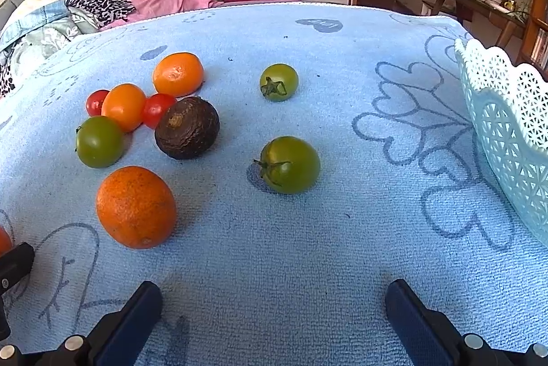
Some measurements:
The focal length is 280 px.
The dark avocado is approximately 3.9 cm in width.
